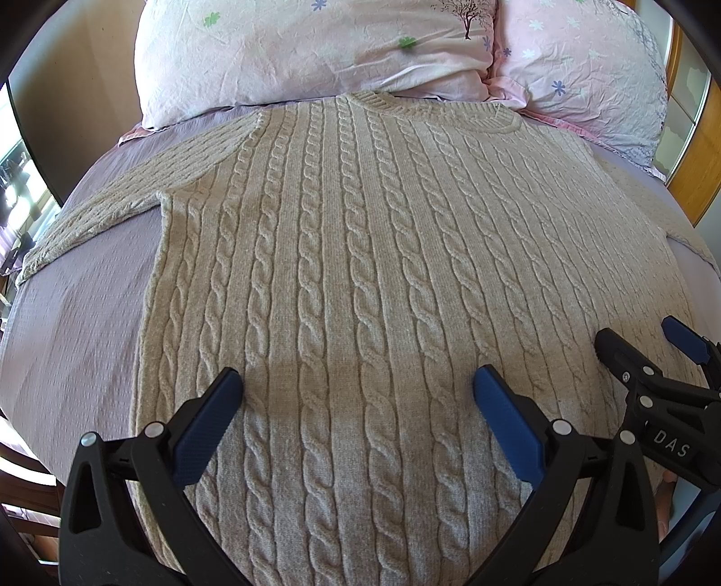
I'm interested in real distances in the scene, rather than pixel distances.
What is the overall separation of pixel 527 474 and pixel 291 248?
0.481 ft

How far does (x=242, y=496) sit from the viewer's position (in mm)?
85

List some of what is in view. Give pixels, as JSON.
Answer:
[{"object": "beige cable-knit sweater", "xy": [361, 253]}, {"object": "lilac sheet", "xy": [77, 325]}]

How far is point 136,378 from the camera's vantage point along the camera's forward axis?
0.105 m

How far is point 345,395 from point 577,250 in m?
0.184

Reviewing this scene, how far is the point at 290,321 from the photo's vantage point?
125mm

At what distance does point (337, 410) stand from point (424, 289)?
2.77 inches

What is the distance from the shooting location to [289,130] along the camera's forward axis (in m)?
0.223

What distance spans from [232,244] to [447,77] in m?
0.339

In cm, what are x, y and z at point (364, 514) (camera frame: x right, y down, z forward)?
(0.3, 8.5, 8.3)

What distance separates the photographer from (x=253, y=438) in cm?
9.8

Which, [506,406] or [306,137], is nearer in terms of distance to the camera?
[506,406]

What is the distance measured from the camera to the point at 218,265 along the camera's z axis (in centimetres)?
14.0

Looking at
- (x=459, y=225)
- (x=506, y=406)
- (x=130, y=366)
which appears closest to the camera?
(x=506, y=406)

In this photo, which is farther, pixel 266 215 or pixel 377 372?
pixel 266 215

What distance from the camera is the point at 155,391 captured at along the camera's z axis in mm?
104

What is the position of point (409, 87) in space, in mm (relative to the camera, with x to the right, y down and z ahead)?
(68, -272, 280)

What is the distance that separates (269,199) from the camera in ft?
0.551
